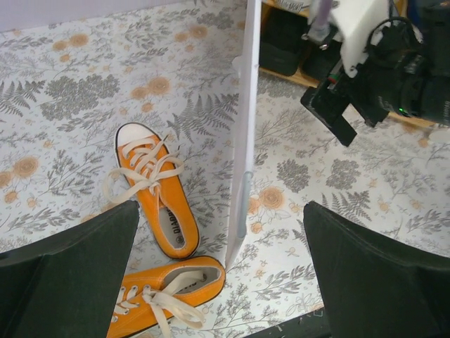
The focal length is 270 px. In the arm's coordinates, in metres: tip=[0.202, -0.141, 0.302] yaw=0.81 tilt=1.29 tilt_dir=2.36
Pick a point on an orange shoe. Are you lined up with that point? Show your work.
Orange shoe: pixel (150, 169)
Spot straight below the gripper: (214, 258)
Error right in the picture: about -0.098 m
Error up in the picture: about 0.129 m
Picture right, in the arm's axes = (cos(yaw), sin(yaw)) = (cos(0.81), sin(0.81)) = (0.689, 0.724)
Picture up, in the arm's axes = (-sin(yaw), cos(yaw)) = (-0.724, 0.689)
Move = error right * picture right + error up * picture up = -0.098 * (0.689, 0.724) + 0.129 * (-0.724, 0.689) = (-0.161, 0.018) m
Target = tip + move = (0.202, -0.141) + (-0.161, 0.018) = (0.041, -0.123) m
Length of the move = sqrt((-0.161)^2 + 0.018^2) = 0.162 m
Lined up (within 0.02 m)? 0.162 >= 0.02, so no
